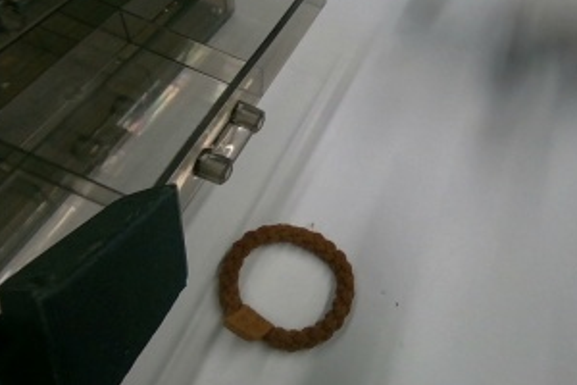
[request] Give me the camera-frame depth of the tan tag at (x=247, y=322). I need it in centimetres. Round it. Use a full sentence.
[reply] The tan tag at (x=247, y=322) is at a depth of 16 centimetres.
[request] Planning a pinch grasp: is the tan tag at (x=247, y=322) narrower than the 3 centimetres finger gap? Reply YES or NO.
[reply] YES
